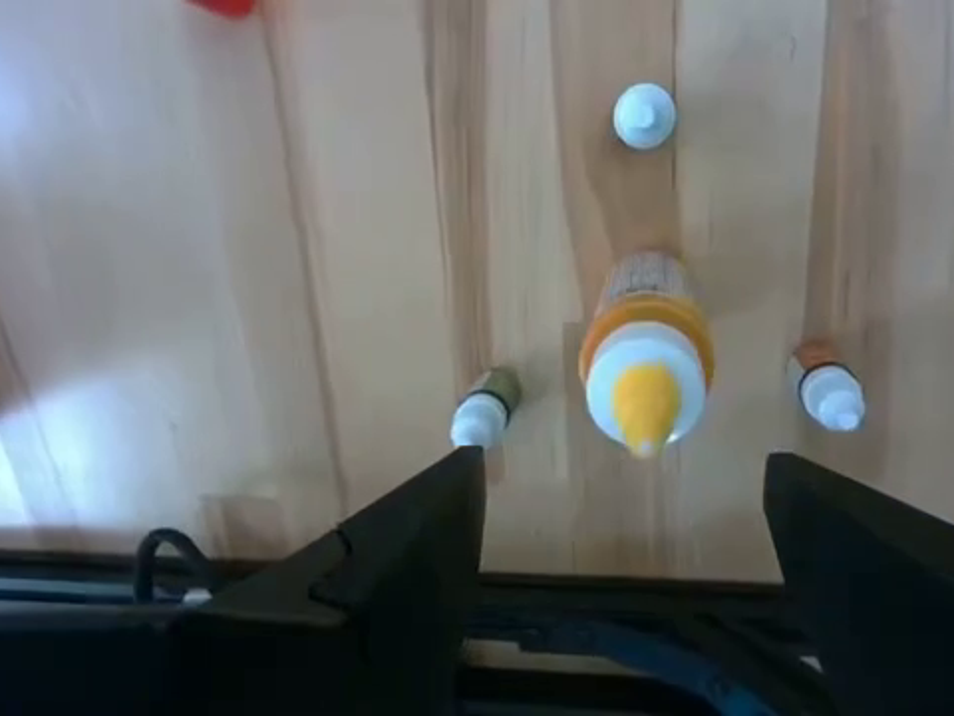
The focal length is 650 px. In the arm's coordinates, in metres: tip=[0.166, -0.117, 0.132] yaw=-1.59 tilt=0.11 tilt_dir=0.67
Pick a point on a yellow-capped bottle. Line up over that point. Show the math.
Yellow-capped bottle: pixel (644, 362)
Where the gripper would land: (625, 423)
Offset right in the image ≈ 0.004 m
Offset up in the image ≈ 0.011 m
Image right, in the arm's axes = (cos(yaw), sin(yaw)) = (cos(-1.59), sin(-1.59)) = (-0.019, -1.000)
Image up, in the arm's axes = (-sin(yaw), cos(yaw)) = (1.000, -0.019)
Move = offset right × image right + offset up × image up = 0.004 × (-0.019, -1.000) + 0.011 × (1.000, -0.019) = (0.011, -0.004) m
New position = tip + move = (0.166, -0.117) + (0.011, -0.004) = (0.177, -0.121) m
Distance to move = √(0.011² + (-0.004)²) = 0.012 m
Lined up before the move (within 0.02 m)? 0.012 < 0.02, so yes
